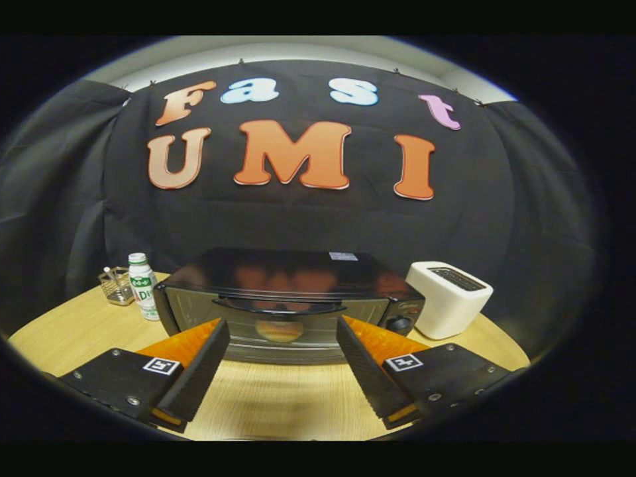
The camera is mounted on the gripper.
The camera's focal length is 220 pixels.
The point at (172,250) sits 71.9 centimetres from the camera.
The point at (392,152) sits 68.6 centimetres from the camera.
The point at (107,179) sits 57.0 centimetres from the camera.
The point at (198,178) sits 65.4 centimetres from the camera.
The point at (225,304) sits 22.8 centimetres from the camera.
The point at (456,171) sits 71.4 centimetres from the camera.
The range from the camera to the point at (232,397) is 21.5 centimetres.
